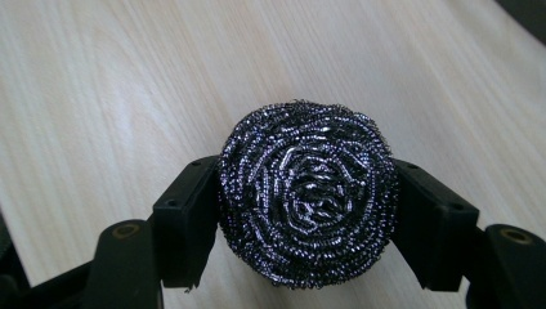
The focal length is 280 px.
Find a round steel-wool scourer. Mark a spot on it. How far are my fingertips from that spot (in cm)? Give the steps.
Where the fingertips would meet: pixel (294, 170), depth ~ 11.2 cm
Round steel-wool scourer: pixel (308, 171), depth ~ 7.8 cm
Forward = object depth - fingertip depth = 7.8 - 11.2 = -3.4 cm
Right of the fingertips ~ 0.1 cm
Down from the fingertips ~ -0.2 cm
Distance = sqrt(forward**2 + right**2 + down**2) = sqrt((-3.4)**2 + 0.1**2 + (-0.2)**2) = 3.4 cm
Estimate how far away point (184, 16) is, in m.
0.128
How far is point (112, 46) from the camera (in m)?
0.127
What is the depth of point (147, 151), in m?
0.123
